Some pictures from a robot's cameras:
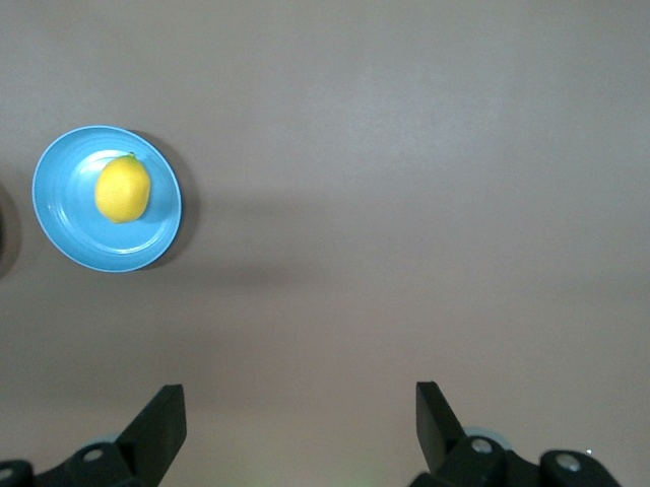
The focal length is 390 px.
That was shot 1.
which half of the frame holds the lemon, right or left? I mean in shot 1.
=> Left
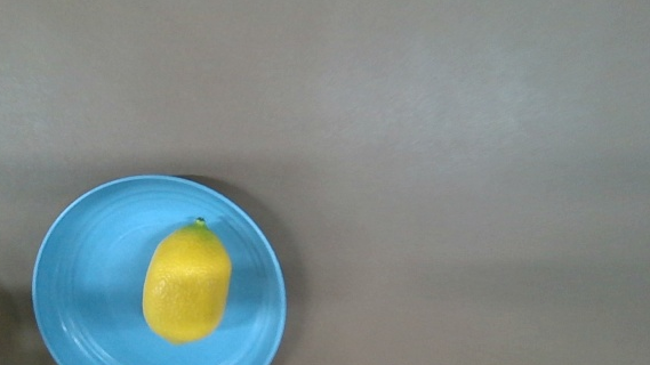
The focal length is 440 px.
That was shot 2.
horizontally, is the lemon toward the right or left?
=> Left
